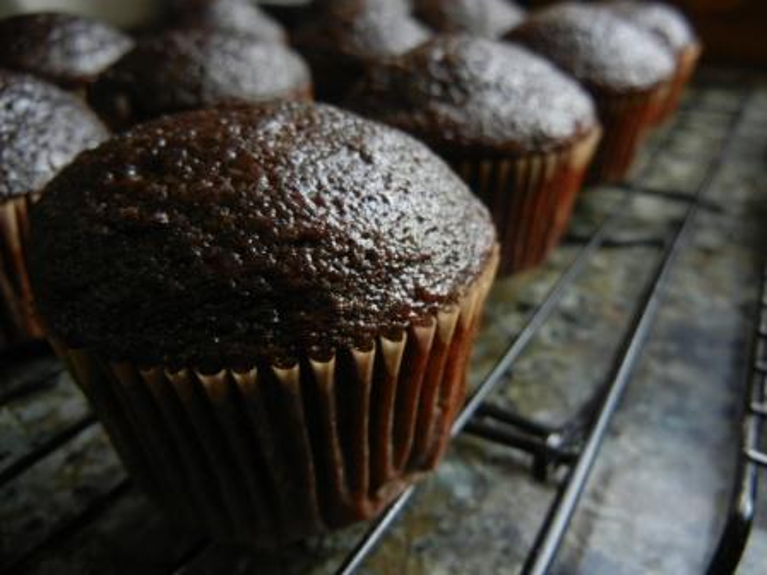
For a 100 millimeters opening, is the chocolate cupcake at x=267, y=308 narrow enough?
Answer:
Yep.
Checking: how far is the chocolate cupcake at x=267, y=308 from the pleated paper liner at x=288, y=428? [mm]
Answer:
19
